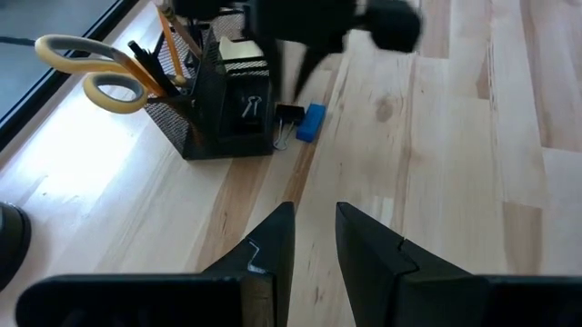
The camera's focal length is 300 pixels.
<question>When painting this scene from back to front, would the tiny blue block located at column 310, row 126 be painted before the yellow-handled scissors?</question>
<answer>Yes</answer>
<question>If the gripper moved sideways into the yellow-handled scissors, which side of the gripper, left or right, would lead into the contact, as the camera sees it?</question>
<answer>Left</answer>
<question>Sweeping a vertical line from the image's left edge toward its right, would it reach the yellow-handled scissors before the tiny blue block located at column 310, row 126?</question>
<answer>Yes</answer>
<question>Imagine walking toward the camera from a point far beyond both objects along its line of sight. Which would you reach second, the tiny blue block located at column 310, row 126 or the yellow-handled scissors?</question>
<answer>The yellow-handled scissors</answer>
